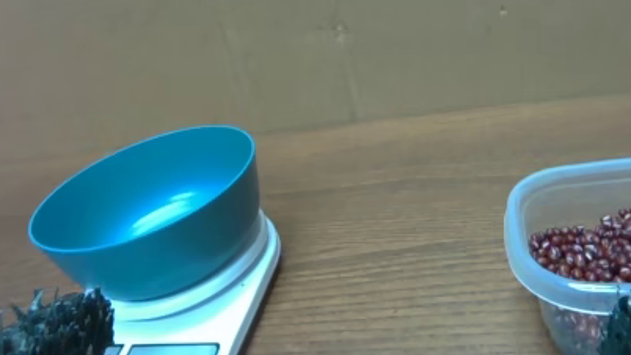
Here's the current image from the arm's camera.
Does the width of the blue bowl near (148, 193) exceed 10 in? no
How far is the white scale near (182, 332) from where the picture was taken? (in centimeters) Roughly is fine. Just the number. 34
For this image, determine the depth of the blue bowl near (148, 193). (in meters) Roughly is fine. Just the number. 0.45
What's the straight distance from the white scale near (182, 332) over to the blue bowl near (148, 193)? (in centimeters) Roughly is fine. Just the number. 15
